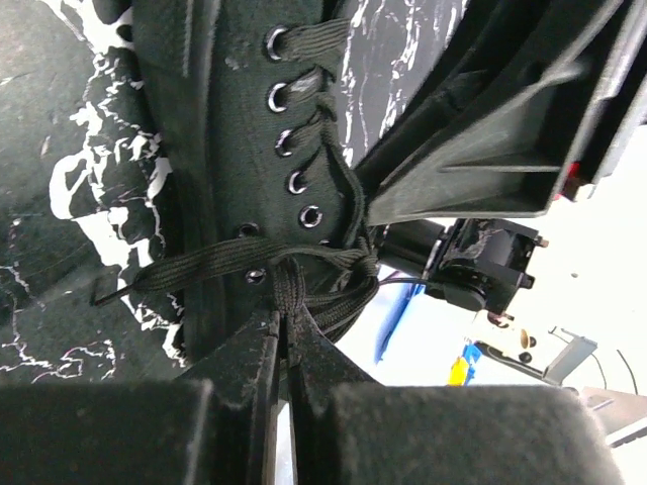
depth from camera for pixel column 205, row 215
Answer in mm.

157 mm

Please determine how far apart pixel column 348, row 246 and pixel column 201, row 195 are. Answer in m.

0.060 m

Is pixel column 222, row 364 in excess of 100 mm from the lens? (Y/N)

N

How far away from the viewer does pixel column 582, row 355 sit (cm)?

82.4 cm

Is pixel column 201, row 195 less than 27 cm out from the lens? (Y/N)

Y

